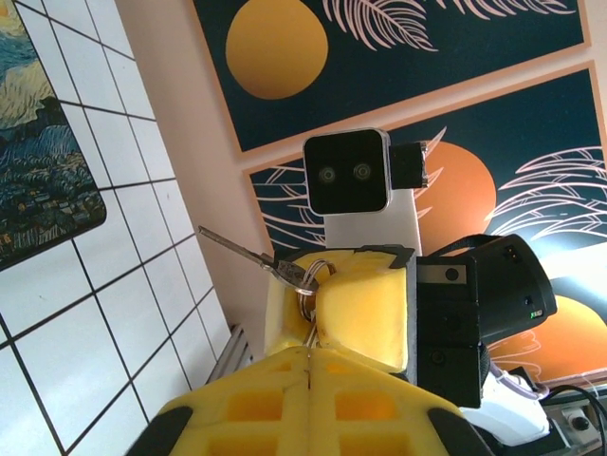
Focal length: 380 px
Q: Distance between pixel <67, 384> and pixel <153, 437> please
[A] 177 mm
[B] 323 mm
A: B
Q: Which is nearer in depth, pixel <457, 62> or pixel <88, 191>?
[A] pixel <457, 62>
[B] pixel <88, 191>
A: B
Q: What's the as-the-crow-flies distance from pixel <162, 197> to pixel <88, 191>?
[A] 1254 mm
[B] 310 mm
[C] 2521 mm
[D] 623 mm
A: B
Q: Does the gap between the lens and pixel <162, 197> exceed 250 mm?
[A] No
[B] Yes
A: B
Q: What's the length of the vector from pixel <457, 62> to pixel <36, 232>?
[A] 1780 mm
[B] 2914 mm
[C] 1087 mm
[D] 664 mm
A: D
Q: I want to know how far pixel <67, 384> is from the camera.
[A] 311 mm
[B] 442 mm
[C] 219 mm
[D] 627 mm
A: A
Q: Is pixel <153, 437> farther from the camera than pixel <340, 340>?
[A] No
[B] Yes
A: A
